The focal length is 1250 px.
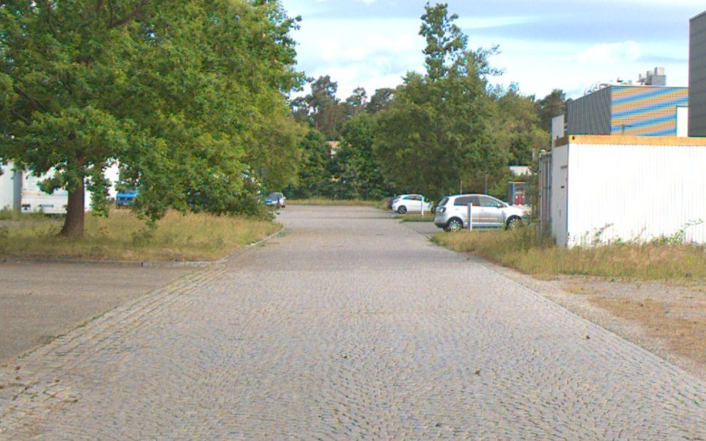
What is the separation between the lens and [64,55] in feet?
87.5

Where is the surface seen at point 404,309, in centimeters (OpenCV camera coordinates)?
(70, 116, 1699)

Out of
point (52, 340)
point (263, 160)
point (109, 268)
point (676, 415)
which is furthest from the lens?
point (263, 160)

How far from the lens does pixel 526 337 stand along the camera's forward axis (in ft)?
44.4

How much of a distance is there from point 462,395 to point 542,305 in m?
8.05

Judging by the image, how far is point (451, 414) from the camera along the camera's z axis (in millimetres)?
8949

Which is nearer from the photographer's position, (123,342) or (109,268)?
(123,342)

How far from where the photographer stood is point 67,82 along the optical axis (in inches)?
1170

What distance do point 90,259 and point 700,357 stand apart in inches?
712

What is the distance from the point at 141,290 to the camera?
20.1 metres

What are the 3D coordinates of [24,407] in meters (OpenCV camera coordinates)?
(-2.33, 1.26, 9.03)

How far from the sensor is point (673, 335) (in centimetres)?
1388

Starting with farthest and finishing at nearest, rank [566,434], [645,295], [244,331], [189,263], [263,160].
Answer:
[263,160] > [189,263] > [645,295] > [244,331] > [566,434]

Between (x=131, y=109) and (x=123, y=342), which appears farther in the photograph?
(x=131, y=109)

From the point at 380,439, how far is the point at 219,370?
11.1 ft

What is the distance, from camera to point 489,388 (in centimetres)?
1003

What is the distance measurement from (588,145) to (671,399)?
19097 millimetres

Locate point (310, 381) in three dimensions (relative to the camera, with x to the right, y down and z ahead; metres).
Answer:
(-0.35, 1.27, 10.44)

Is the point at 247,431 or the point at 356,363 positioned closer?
the point at 247,431

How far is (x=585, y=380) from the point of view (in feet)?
34.1

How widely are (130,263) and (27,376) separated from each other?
54.9 feet

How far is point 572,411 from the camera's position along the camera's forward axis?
9015 millimetres

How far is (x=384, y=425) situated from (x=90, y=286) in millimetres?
13092
